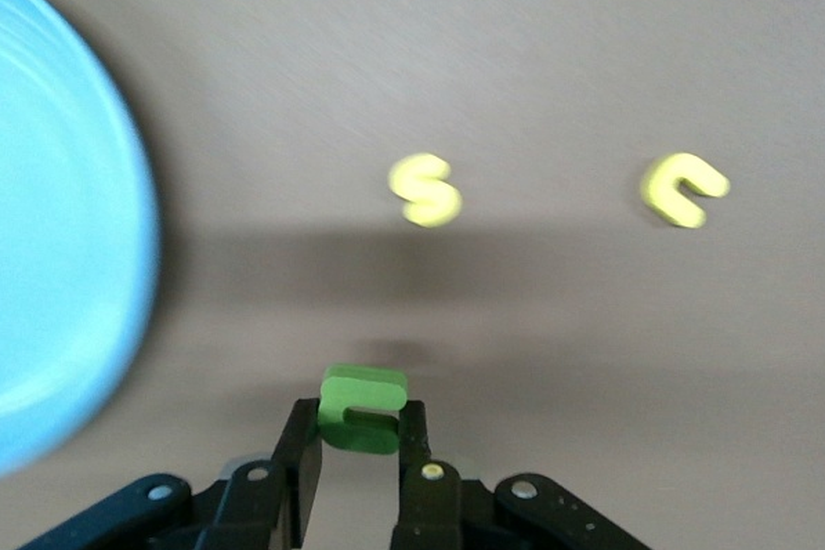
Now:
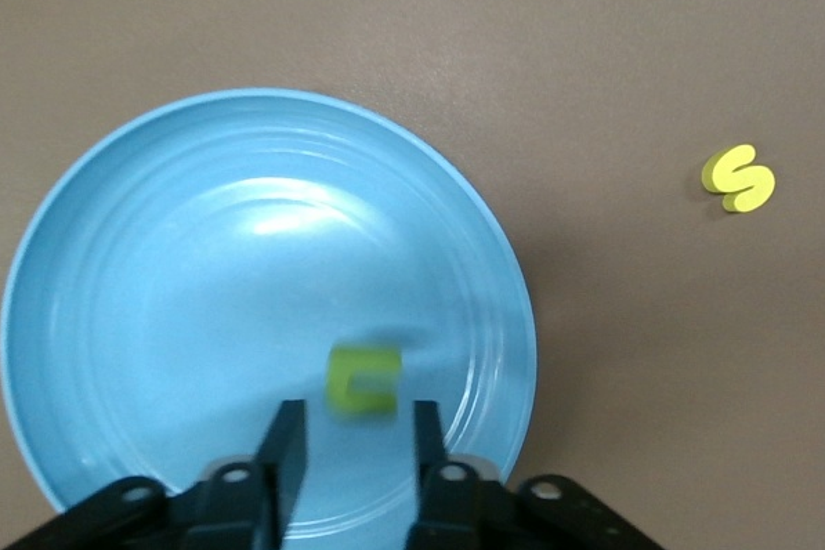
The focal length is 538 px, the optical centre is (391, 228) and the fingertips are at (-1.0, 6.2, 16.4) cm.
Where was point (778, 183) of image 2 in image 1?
[465, 207]
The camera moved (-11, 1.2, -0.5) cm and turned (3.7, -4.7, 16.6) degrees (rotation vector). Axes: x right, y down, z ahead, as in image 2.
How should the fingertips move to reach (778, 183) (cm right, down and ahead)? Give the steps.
Match in image 1: (465, 207)
Lens distortion: small
Corrected for the turn = (465, 207) rotated by (-3.7, 4.7, -16.6) degrees = (506, 214)
Disparity in x = 506 − 778 = -272 px
Pixels from centre = 506 − 391 = 115 px
Depth = (focal length × move right − pixels from centre × move ahead) ÷ disparity = (538 × (-11) − 115 × (-0.5)) ÷ (-272) = (-5918 − (-57.5)) ÷ (-272) = -5860.5 ÷ (-272) = 21.5 cm
Right of the camera ≈ 15.7 cm
Down from the camera ≈ -1.8 cm
From the fingertips = (right, down, depth) − fingertips = (15.7, -1.8, 21.5) − (-1.0, 6.2, 16.4) = (16.7, -8.0, 5.1) cm
Is that point where the fingertips would close? no
